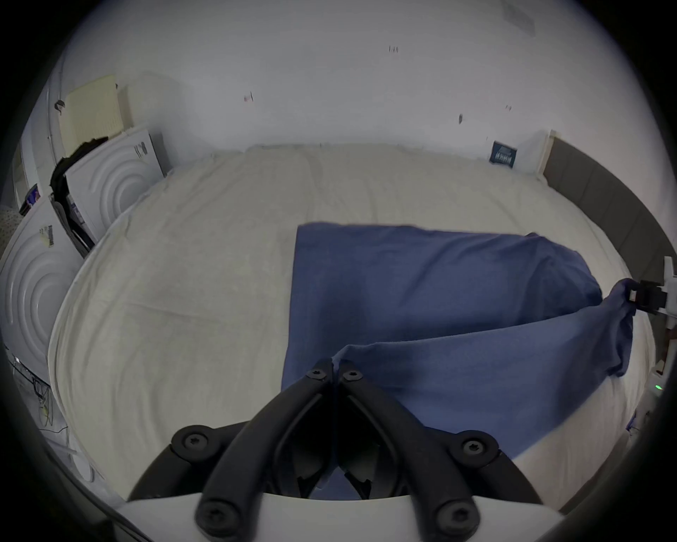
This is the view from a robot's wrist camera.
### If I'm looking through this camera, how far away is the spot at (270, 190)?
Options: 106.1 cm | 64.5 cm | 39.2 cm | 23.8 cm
39.2 cm

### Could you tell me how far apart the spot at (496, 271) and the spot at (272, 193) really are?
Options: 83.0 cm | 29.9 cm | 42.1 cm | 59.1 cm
42.1 cm

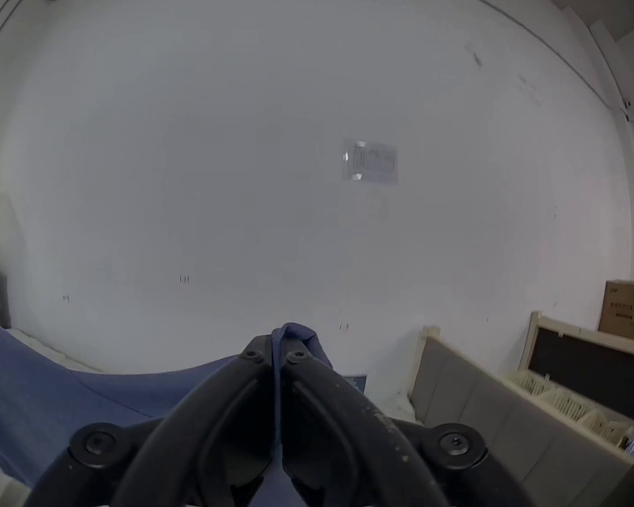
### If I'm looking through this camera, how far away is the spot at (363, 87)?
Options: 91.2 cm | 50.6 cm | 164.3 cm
91.2 cm

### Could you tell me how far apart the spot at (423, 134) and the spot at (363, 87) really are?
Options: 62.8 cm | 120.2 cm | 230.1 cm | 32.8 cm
32.8 cm

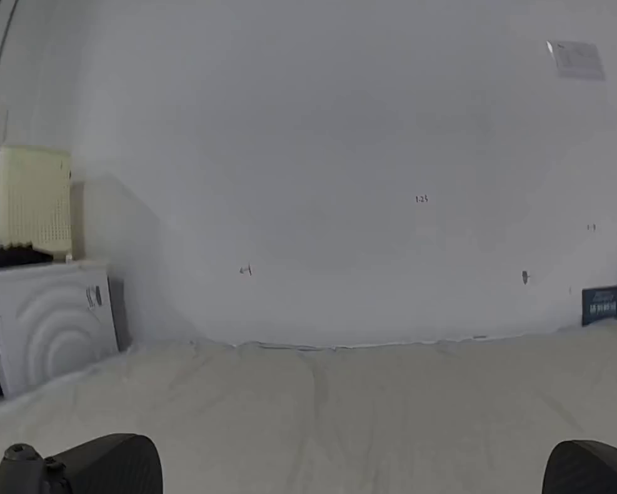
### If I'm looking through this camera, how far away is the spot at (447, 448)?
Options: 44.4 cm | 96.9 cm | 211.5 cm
44.4 cm

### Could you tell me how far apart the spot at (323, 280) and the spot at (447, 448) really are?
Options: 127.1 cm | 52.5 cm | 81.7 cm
81.7 cm

